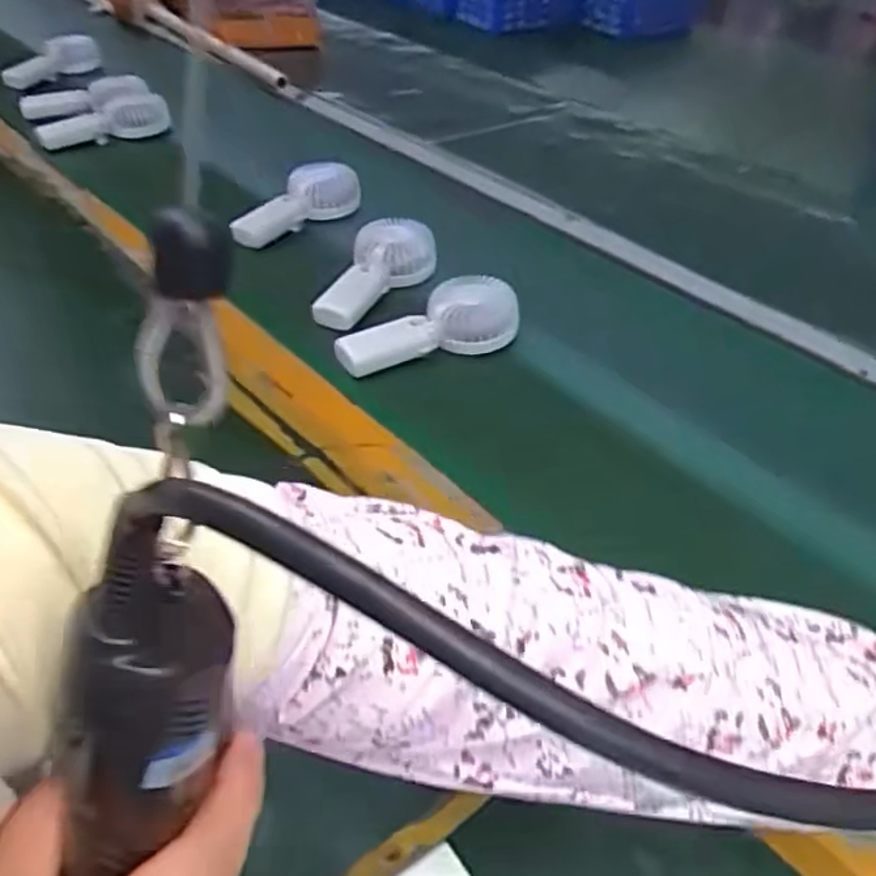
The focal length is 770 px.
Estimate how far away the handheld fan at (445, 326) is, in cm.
75.2
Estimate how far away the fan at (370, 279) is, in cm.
83.2
